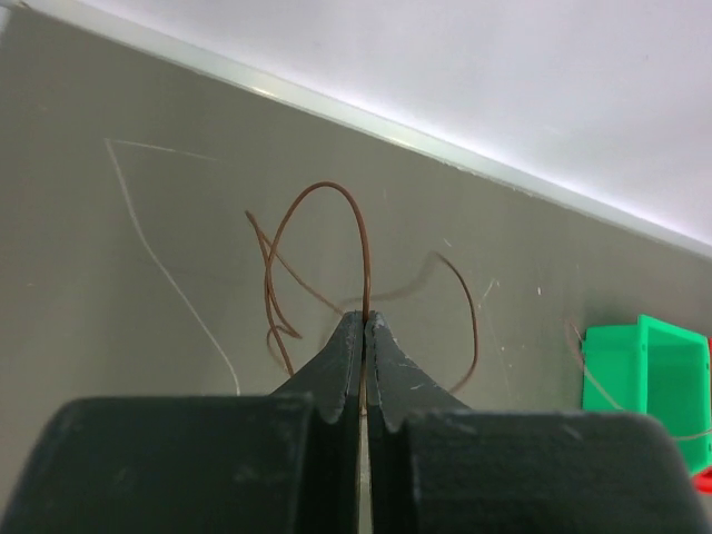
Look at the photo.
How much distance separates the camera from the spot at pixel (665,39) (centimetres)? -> 33.6 centimetres
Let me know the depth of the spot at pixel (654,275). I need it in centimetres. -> 61.2 centimetres
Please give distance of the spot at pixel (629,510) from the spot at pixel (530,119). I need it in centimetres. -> 48.5 centimetres
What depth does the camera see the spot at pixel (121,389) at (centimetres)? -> 32.7 centimetres
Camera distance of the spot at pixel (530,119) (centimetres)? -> 45.4 centimetres
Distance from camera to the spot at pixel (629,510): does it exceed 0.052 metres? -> nope
